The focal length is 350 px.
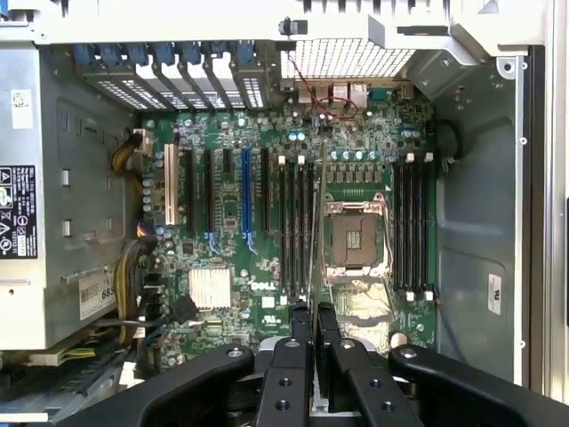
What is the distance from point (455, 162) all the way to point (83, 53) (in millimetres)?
340

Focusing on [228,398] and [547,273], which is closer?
[228,398]

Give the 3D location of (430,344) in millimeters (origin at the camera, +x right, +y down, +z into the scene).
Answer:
(164, 142, 388)

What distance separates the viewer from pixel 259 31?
231 mm

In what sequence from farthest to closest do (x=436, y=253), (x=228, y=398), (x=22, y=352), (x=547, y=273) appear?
1. (x=436, y=253)
2. (x=22, y=352)
3. (x=547, y=273)
4. (x=228, y=398)

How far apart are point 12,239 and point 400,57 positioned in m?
0.33

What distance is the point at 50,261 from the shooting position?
0.24 meters

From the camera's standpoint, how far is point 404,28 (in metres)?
0.25

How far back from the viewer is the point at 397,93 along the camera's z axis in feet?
1.23

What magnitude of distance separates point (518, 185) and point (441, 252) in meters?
0.15

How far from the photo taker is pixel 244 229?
0.38 metres

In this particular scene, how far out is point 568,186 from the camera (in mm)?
230

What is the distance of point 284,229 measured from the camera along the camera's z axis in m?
0.38

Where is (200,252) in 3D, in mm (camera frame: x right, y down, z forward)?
(-92, 38, 386)

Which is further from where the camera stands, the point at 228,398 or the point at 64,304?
the point at 64,304

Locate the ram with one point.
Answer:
(318, 223)

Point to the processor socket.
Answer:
[354,239]

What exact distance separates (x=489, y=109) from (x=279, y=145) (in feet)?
0.66

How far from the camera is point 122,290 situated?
1.000 ft

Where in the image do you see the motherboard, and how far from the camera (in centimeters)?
(223,196), 38.5 centimeters
